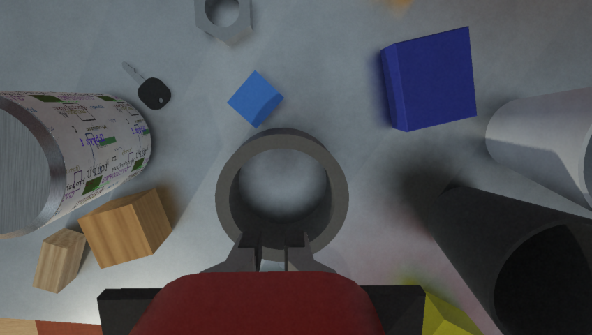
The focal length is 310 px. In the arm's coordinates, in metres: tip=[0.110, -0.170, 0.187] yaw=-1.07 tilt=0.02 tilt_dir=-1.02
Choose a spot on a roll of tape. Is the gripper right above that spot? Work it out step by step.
Roll of tape: at (272, 232)
Going straight down, the gripper lands at: (277, 186)
Gap right in the image: about -0.004 m
Gap up in the image: about -0.033 m
Image right, in the arm's axes = (cos(yaw), sin(yaw)) = (cos(-1.07), sin(-1.07)) = (0.480, -0.877)
Image up, in the arm's axes = (-sin(yaw), cos(yaw)) = (0.877, 0.480)
Move = gap right * image right + gap up * image up = -0.004 * (0.480, -0.877) + (-0.033) * (0.877, 0.480) = (-0.031, -0.012) m
Goal = tip + move = (0.110, -0.170) + (-0.031, -0.012) = (0.079, -0.182) m
Distance to move = sqrt((-0.031)^2 + (-0.012)^2) = 0.033 m
Lined up (within 0.02 m)? 0.033 >= 0.02, so no
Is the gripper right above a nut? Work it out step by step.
Nut: at (227, 32)
Going straight down, the gripper lands at: (277, 186)
Gap right in the image: about -0.033 m
Gap up in the image: about 0.121 m
Image right, in the arm's axes = (cos(yaw), sin(yaw)) = (cos(-1.07), sin(-1.07)) = (0.480, -0.877)
Image up, in the arm's axes = (-sin(yaw), cos(yaw)) = (0.877, 0.480)
Move = gap right * image right + gap up * image up = -0.033 * (0.480, -0.877) + 0.121 * (0.877, 0.480) = (0.090, 0.087) m
Goal = tip + move = (0.110, -0.170) + (0.090, 0.087) = (0.200, -0.083) m
Distance to move = sqrt(0.090^2 + 0.087^2) = 0.125 m
Lined up (within 0.02 m)? 0.125 >= 0.02, so no
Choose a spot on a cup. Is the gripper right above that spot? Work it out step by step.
Cup: at (533, 271)
Going straight down, the gripper lands at: (277, 186)
Gap right in the image: about 0.191 m
Gap up in the image: about -0.052 m
Image right, in the arm's axes = (cos(yaw), sin(yaw)) = (cos(-1.07), sin(-1.07)) = (0.480, -0.877)
Image up, in the arm's axes = (-sin(yaw), cos(yaw)) = (0.877, 0.480)
Move = gap right * image right + gap up * image up = 0.191 * (0.480, -0.877) + (-0.052) * (0.877, 0.480) = (0.046, -0.192) m
Goal = tip + move = (0.110, -0.170) + (0.046, -0.192) = (0.156, -0.362) m
Distance to move = sqrt(0.046^2 + (-0.192)^2) = 0.197 m
Lined up (within 0.02 m)? 0.197 >= 0.02, so no
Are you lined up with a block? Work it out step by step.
Block: at (255, 99)
Going straight down, the gripper lands at: (277, 186)
Gap right in the image: about -0.013 m
Gap up in the image: about 0.074 m
Image right, in the arm's axes = (cos(yaw), sin(yaw)) = (cos(-1.07), sin(-1.07)) = (0.480, -0.877)
Image up, in the arm's axes = (-sin(yaw), cos(yaw)) = (0.877, 0.480)
Move = gap right * image right + gap up * image up = -0.013 * (0.480, -0.877) + 0.074 * (0.877, 0.480) = (0.059, 0.047) m
Goal = tip + move = (0.110, -0.170) + (0.059, 0.047) = (0.169, -0.123) m
Distance to move = sqrt(0.059^2 + 0.047^2) = 0.075 m
Lined up (within 0.02 m)? 0.075 >= 0.02, so no
